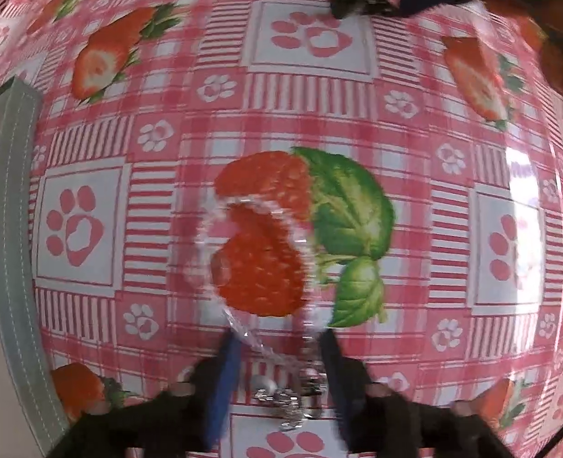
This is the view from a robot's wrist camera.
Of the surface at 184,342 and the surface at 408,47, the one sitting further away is the surface at 408,47.
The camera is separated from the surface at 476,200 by 13.0 centimeters.
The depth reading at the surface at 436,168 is 13.2 centimeters.
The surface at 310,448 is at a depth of 11.5 centimeters.
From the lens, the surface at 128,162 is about 13.0 centimeters away.
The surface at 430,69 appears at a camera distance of 14.0 centimeters.
